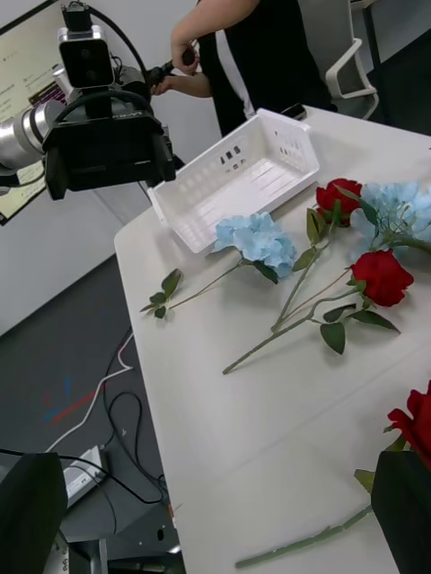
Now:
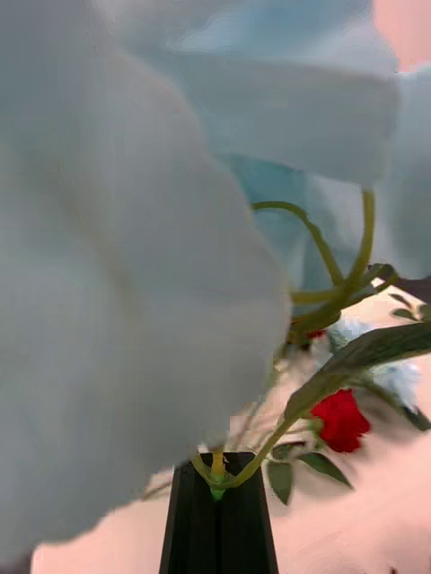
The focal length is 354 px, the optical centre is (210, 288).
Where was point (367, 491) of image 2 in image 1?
[414, 332]
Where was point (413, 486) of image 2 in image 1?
out of view
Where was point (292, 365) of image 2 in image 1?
[336, 242]
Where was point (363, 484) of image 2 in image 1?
[410, 328]
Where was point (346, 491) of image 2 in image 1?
[394, 336]
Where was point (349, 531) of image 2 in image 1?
[399, 365]
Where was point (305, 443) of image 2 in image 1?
[355, 305]
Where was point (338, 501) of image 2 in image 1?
[388, 345]
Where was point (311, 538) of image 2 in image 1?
[366, 375]
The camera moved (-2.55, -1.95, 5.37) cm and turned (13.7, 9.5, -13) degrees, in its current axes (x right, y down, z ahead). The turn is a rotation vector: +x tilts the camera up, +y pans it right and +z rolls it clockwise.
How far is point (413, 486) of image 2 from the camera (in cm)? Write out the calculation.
Match in image 1: out of view, so can't triangulate
Depth ≈ 40.4 cm
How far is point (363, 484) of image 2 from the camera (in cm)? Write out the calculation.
Match in image 1: (410, 328)
Lens distortion: small
Corrected for the turn = (410, 328) rotated by (-13.7, -9.5, 13) degrees = (327, 449)
Shift in x = 327 − 363 = -36 px
Pixels from centre = 327 − 210 = 117 px
Depth = (focal length × move right − pixels from centre × move ahead) ÷ shift = (354 × (-2.55) − 117 × 5.37) ÷ (-36) = (-902.7 − 628.29) ÷ (-36) = -1530.99 ÷ (-36) = 42.5 cm
